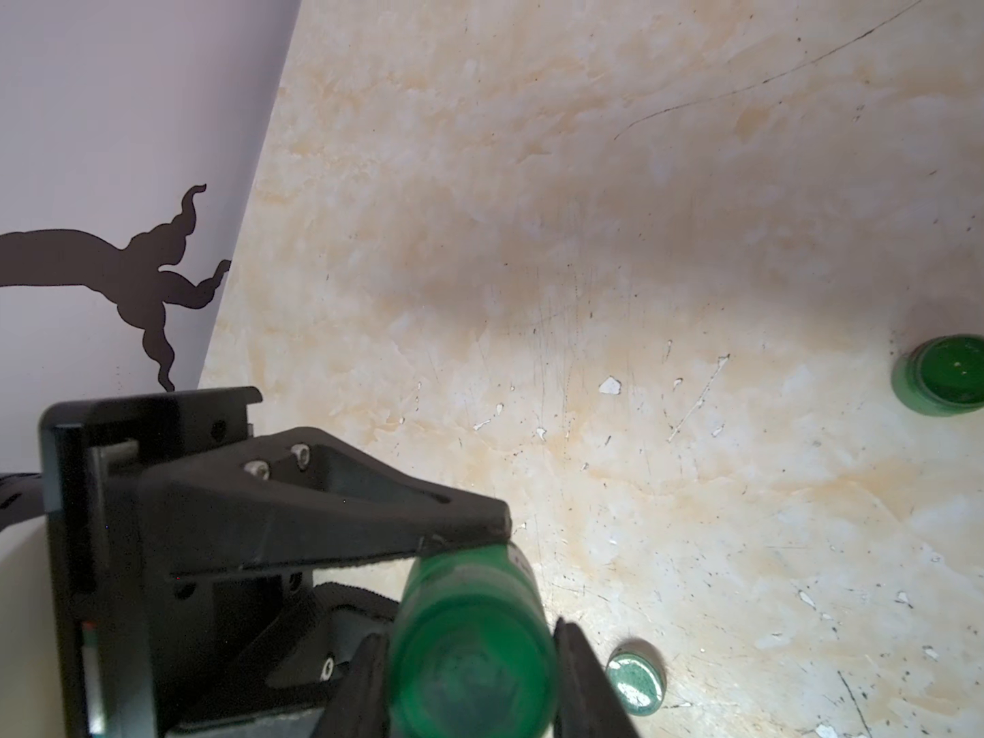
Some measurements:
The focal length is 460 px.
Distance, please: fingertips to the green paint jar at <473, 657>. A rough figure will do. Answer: 16 millimeters
